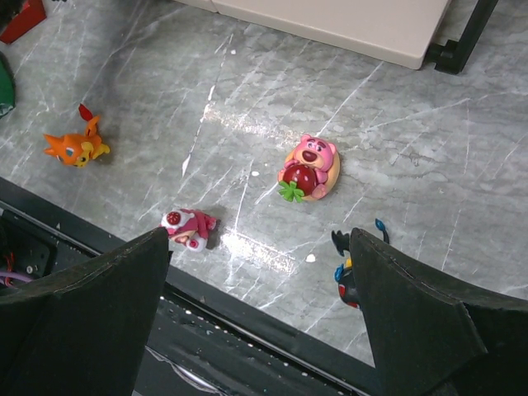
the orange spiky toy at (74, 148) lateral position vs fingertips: left: 21.8 cm
